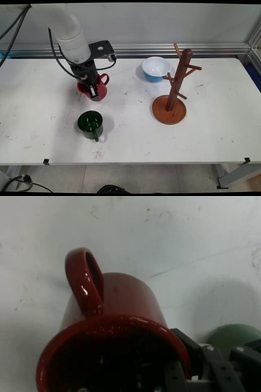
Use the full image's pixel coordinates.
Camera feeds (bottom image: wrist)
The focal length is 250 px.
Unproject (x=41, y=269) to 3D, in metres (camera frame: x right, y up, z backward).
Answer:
(-0.108, 0.029, -0.300)

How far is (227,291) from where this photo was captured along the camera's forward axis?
29.4 centimetres

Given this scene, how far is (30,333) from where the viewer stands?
314mm

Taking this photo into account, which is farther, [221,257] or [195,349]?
[221,257]

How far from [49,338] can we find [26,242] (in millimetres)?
122

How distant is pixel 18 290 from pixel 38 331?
0.182 feet

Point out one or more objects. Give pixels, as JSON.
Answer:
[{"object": "red mug", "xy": [118, 330]}]

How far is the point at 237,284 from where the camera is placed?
292 millimetres

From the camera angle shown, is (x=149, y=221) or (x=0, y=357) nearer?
(x=149, y=221)

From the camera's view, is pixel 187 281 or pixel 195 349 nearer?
pixel 195 349

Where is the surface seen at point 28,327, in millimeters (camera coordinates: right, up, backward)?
(-129, -43, -313)

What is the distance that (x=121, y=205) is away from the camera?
0.931ft

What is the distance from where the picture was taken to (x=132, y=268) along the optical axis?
0.296m

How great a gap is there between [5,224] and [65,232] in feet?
0.230

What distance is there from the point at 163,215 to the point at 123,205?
46 millimetres

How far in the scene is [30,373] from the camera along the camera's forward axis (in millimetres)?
323

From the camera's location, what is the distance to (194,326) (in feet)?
0.995

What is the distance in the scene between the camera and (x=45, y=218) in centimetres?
28.9
